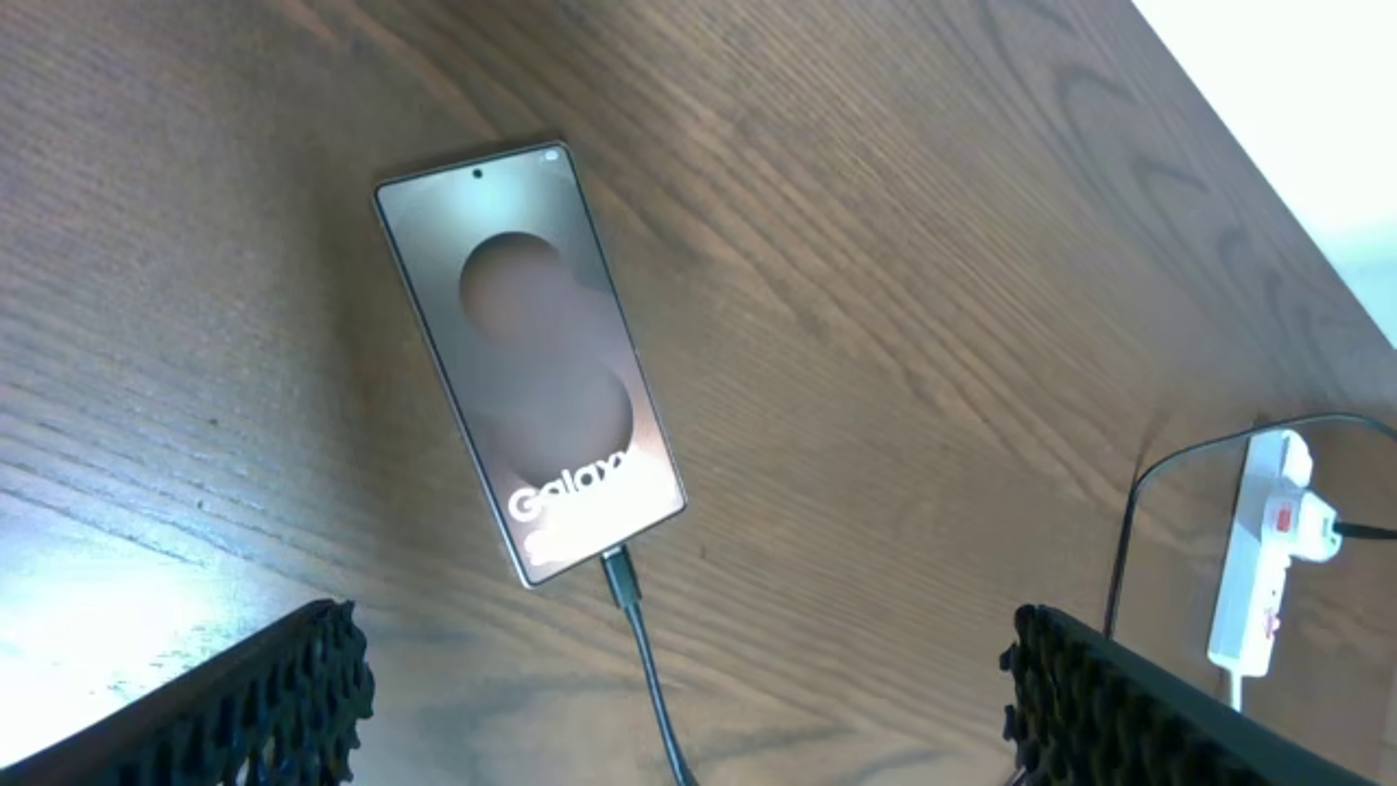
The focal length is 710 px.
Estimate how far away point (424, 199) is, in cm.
25.4
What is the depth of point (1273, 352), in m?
0.64
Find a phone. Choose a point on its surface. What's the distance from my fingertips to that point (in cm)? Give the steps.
Where the fingertips would meet: at (697, 644), depth ≈ 9.5 cm
Phone: at (487, 219), depth ≈ 26.6 cm
Forward = object depth - fingertip depth = 26.6 - 9.5 = 17.1 cm
Right of the fingertips ≈ -8.1 cm
Down from the fingertips ≈ -9.9 cm
Total distance = sqrt(forward^2 + right^2 + down^2) = sqrt(17.1^2 + (-8.1)^2 + (-9.9)^2) = 21.4 cm
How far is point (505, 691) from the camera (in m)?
0.28
